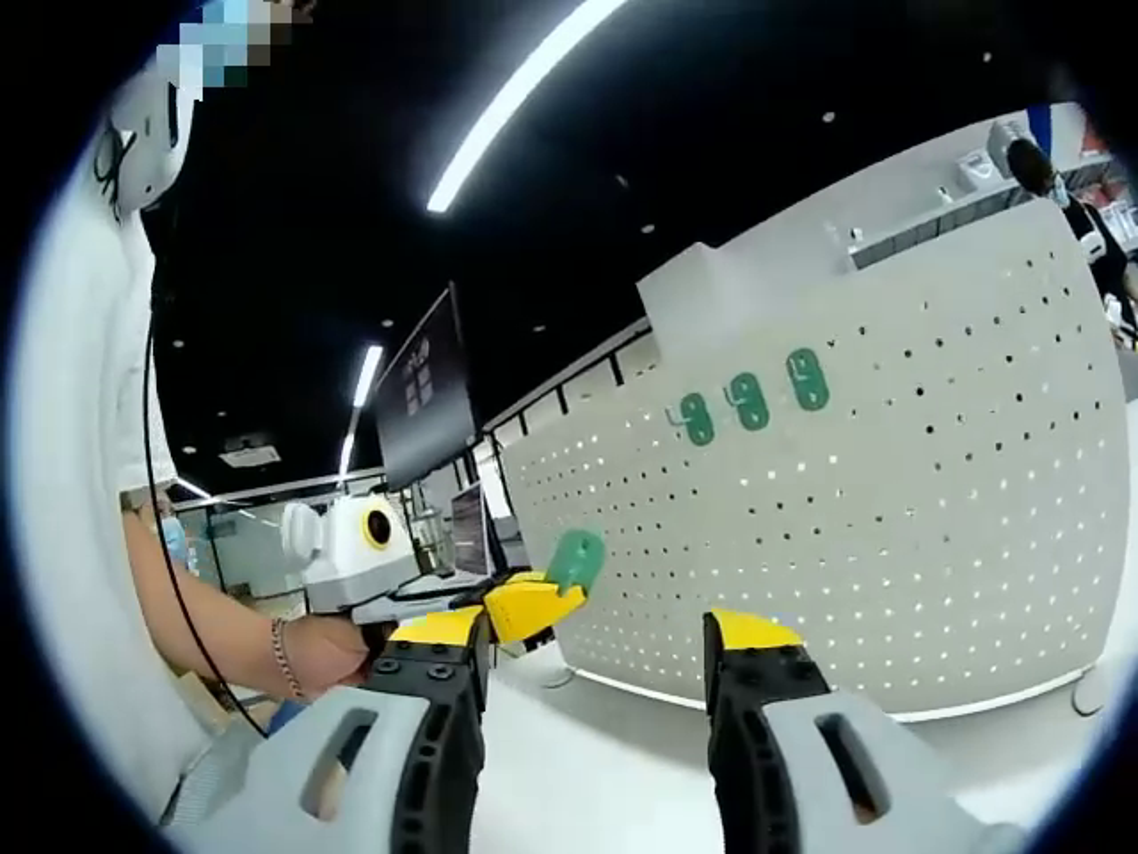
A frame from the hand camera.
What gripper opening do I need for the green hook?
2.6 centimeters wide.
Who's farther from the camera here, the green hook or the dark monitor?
The dark monitor is further away.
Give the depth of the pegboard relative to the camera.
About 19.7 centimeters.
